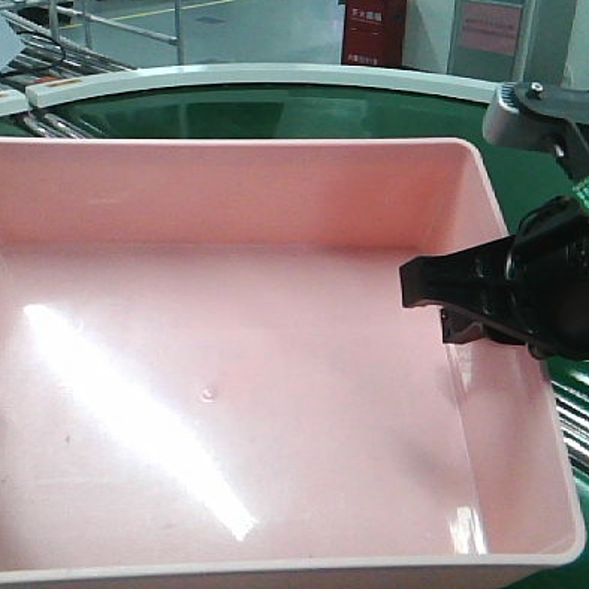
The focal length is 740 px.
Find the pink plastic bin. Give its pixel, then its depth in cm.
(187, 359), 45.6 cm
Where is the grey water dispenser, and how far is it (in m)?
(513, 15), 3.304 m
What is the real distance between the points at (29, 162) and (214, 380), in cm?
17.2
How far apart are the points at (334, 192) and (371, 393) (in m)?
0.128
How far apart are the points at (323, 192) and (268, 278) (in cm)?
7.2
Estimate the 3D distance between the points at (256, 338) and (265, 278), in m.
0.047
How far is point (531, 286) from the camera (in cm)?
33.9
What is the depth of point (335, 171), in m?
0.456
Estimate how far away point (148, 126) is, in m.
1.566
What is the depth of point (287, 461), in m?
0.418
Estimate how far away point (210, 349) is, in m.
0.461
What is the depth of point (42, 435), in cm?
42.7
